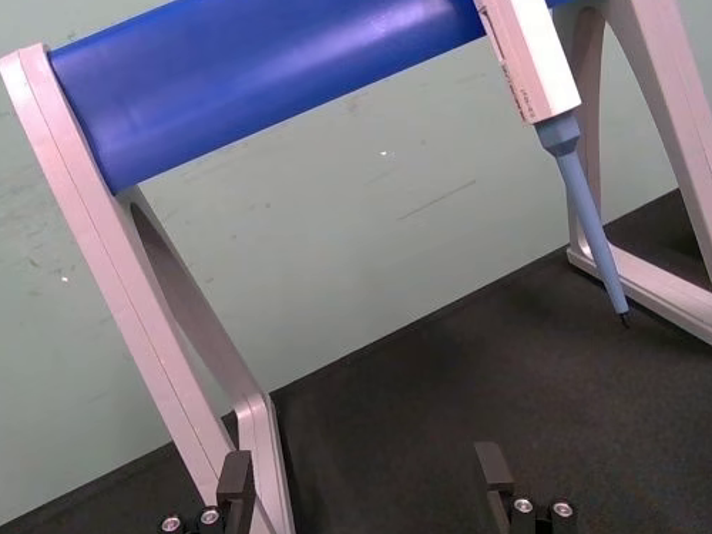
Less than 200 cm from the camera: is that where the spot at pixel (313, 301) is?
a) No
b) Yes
b) Yes
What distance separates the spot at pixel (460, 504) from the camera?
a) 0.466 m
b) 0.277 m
b) 0.277 m
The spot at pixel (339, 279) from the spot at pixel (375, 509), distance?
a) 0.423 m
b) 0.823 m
a) 0.423 m
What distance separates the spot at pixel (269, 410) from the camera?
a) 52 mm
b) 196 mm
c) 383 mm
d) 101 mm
c) 383 mm
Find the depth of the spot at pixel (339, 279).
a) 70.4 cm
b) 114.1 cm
a) 70.4 cm
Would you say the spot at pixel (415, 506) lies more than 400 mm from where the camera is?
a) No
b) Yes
a) No
